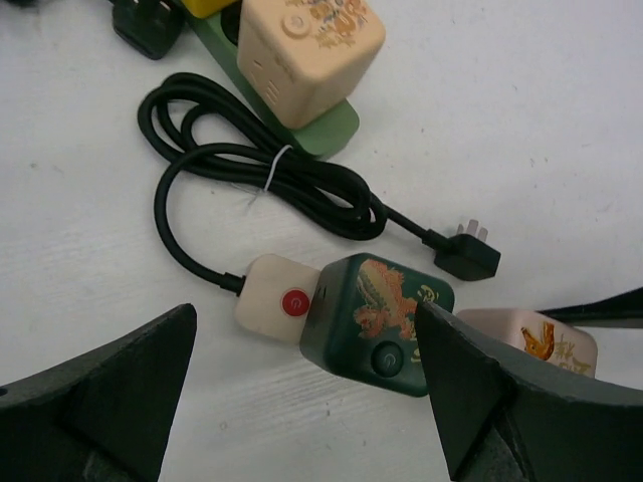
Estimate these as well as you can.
Say which is nearer to the lens: pixel (248, 428) or the green cube seen at (377, 321).
1) pixel (248, 428)
2) the green cube seen at (377, 321)
2

Distance to pixel (81, 318) exceeds distance to pixel (457, 441) by how much?
1) 0.12 metres
2) 0.06 metres
1

What's the z-distance of pixel (331, 293) from the camera?
1) 0.33 metres
2) 0.07 metres
3) 0.20 metres
4) 0.12 metres
3

